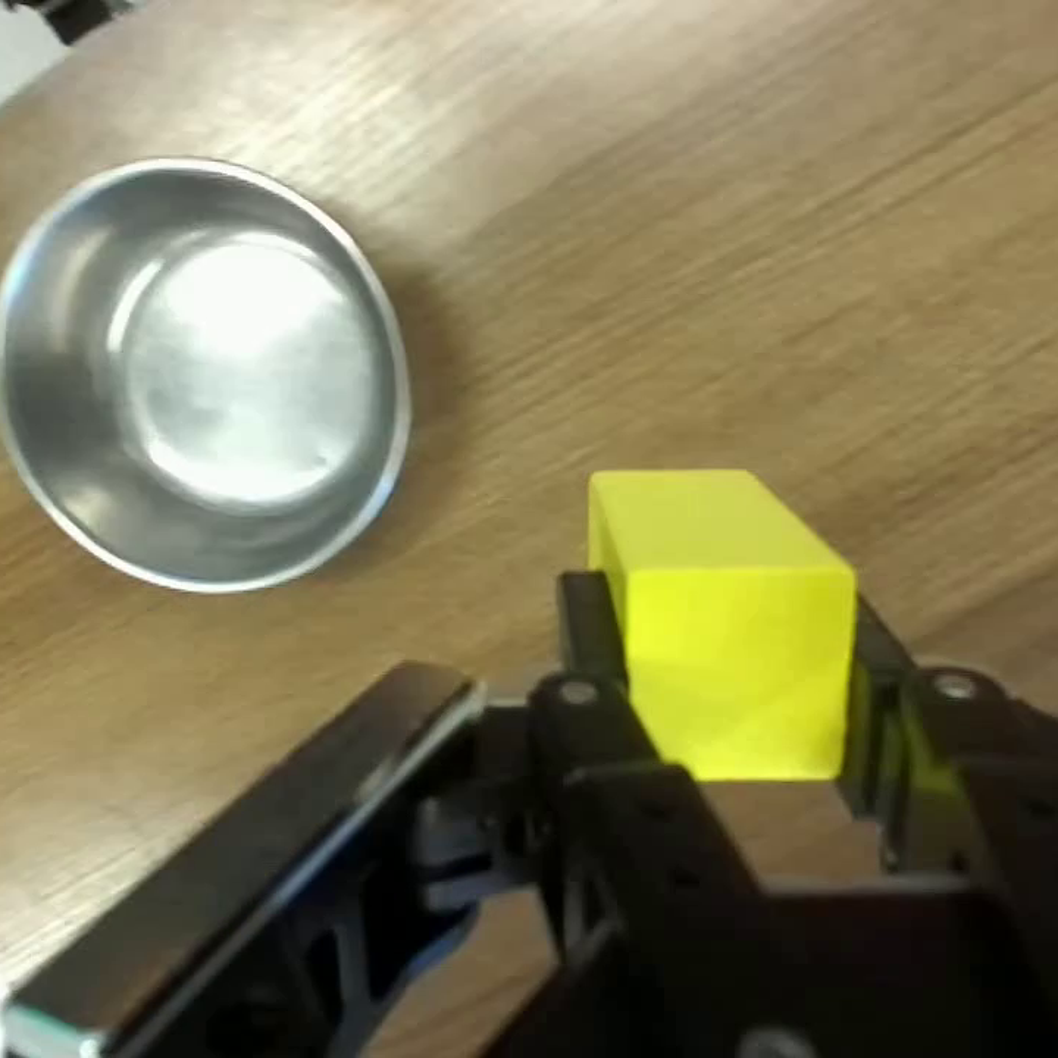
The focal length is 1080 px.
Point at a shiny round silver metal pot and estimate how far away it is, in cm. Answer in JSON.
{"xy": [235, 376], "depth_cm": 34.1}
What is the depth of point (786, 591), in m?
0.14
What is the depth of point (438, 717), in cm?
11.7
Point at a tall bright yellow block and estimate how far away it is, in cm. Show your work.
Pixel: (738, 676)
Endpoints: (620, 625), (855, 625)
Size in pixels = 855 − 620 = 235 px
Actual size ≈ 3.1 cm
Distance = focal length × actual size ÷ size in pixels = 1080 × 3.1 ÷ 235 = 14.2 cm
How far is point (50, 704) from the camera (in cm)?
37.8
